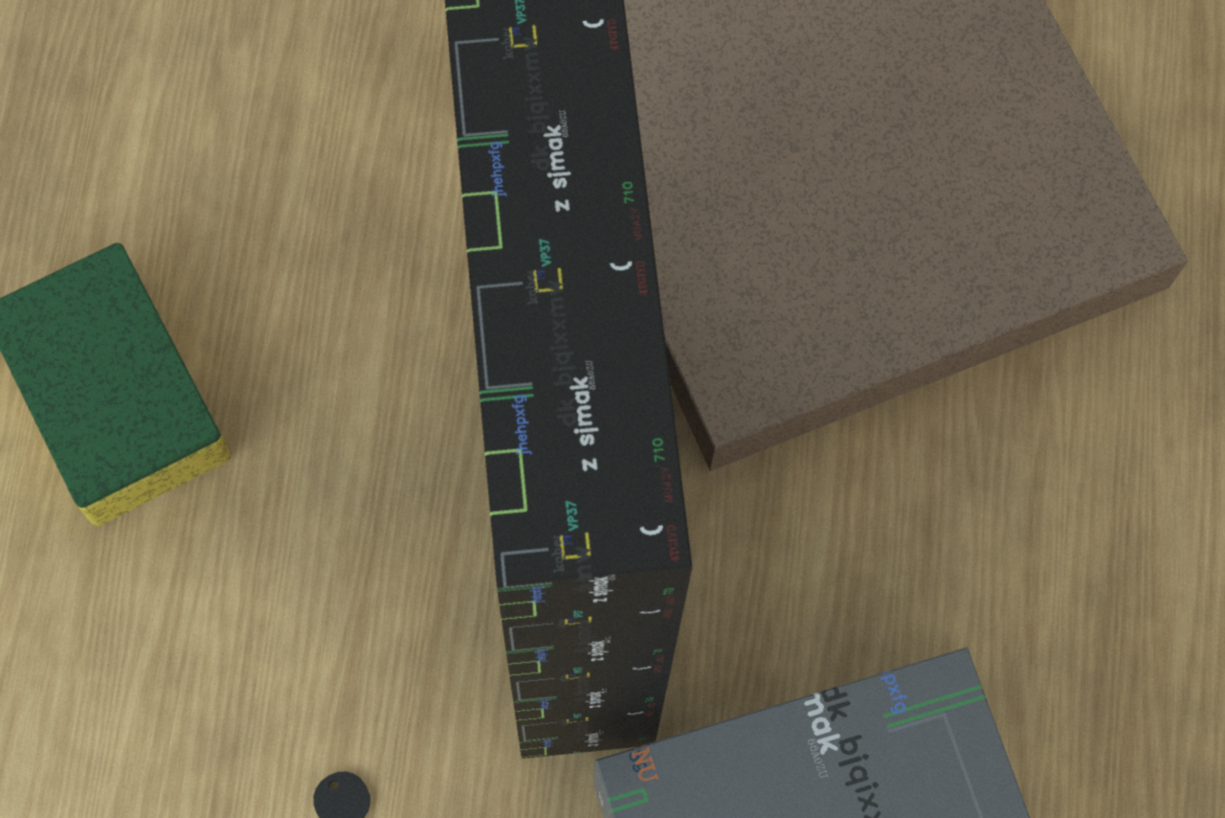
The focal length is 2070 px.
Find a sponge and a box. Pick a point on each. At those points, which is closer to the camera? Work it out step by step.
Sponge: at (107, 385), depth ~ 87.9 cm
Box: at (569, 369), depth ~ 61.0 cm
Comparison: 61.0 < 87.9
Closer to the camera: box
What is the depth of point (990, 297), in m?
0.90
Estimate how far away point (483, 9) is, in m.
0.65
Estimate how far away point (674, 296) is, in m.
0.90
